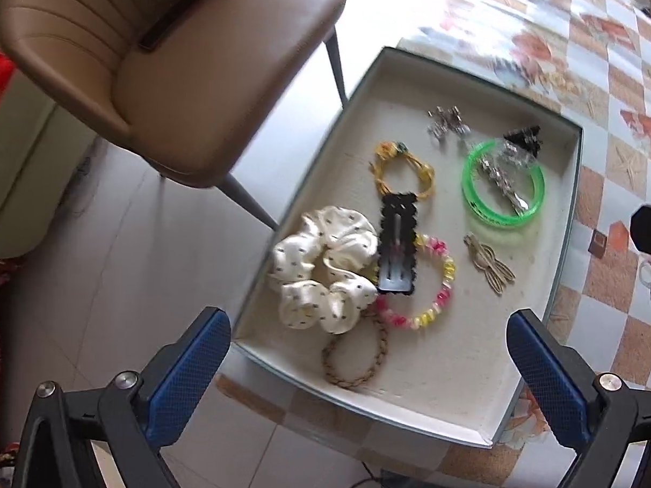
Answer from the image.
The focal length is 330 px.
If the white dotted scrunchie near column 318, row 267 tows the gold clip near column 490, row 264 behind it, which way is the pair heading in the image, right or left?
1: left
2: right

1: left

Judging sizes from this photo as if everything were the same distance away, would you underestimate or overestimate the size of the tan chair near column 149, row 26 relative to the gold clip near column 490, row 264?
1: overestimate
2: underestimate

2: underestimate

If the gold clip near column 490, row 264's image x-coordinate (increasing rightward) were mistakenly reported using the tan chair near column 149, row 26's, would the value be too large or too small?
1: too large
2: too small

2: too small

If a robot asked for the rightmost of the white dotted scrunchie near column 318, row 267 and the tan chair near column 149, row 26 picked the white dotted scrunchie near column 318, row 267, did it make a mistake?
1: yes
2: no

2: no

